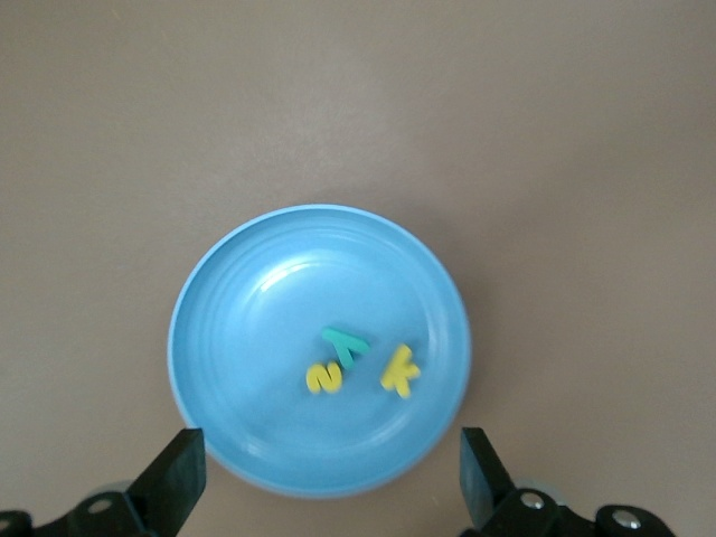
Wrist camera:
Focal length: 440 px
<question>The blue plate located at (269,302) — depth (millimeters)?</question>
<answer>The blue plate located at (269,302) sits about 296 millimeters away.</answer>
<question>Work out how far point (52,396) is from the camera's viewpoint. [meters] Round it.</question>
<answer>The camera is 0.30 meters from point (52,396).</answer>
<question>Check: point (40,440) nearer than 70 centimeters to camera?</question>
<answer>yes</answer>
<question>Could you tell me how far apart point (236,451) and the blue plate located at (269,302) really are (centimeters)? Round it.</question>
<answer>Just about 10 centimeters.</answer>
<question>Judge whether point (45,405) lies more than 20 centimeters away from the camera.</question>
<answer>yes</answer>
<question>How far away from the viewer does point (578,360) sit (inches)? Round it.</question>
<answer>It's roughly 13 inches from the lens.</answer>
